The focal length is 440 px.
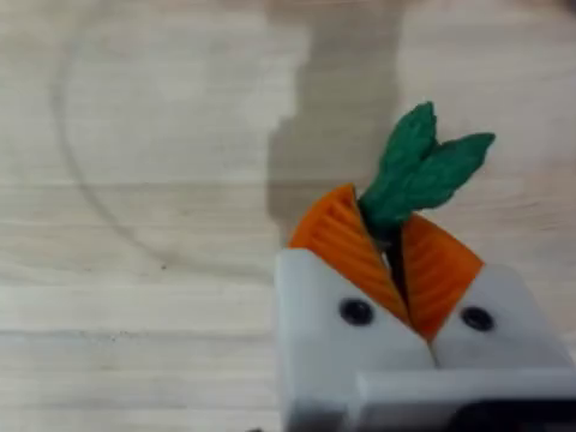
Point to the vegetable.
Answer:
(421, 162)

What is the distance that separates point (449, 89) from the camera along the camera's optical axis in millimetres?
337

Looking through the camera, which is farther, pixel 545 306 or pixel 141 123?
pixel 545 306

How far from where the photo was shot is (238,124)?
342mm

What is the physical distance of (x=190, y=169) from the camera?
1.144ft

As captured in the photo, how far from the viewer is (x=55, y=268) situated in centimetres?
36.3

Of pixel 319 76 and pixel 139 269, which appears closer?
pixel 319 76

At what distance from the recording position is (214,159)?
347 millimetres

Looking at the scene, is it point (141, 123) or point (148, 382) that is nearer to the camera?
point (141, 123)

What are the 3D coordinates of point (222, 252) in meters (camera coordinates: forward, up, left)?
(0.362, -0.031, 0.055)

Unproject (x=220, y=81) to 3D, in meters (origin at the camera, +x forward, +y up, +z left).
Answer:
(0.334, 0.104, 0.052)

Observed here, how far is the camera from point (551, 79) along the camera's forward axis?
336 mm

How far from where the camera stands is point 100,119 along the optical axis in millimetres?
340

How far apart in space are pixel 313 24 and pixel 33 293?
1.052 ft

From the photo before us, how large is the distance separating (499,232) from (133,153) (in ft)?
0.986

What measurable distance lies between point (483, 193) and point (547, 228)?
0.196 ft

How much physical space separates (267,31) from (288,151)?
0.090 meters

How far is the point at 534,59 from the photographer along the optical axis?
33.2 centimetres
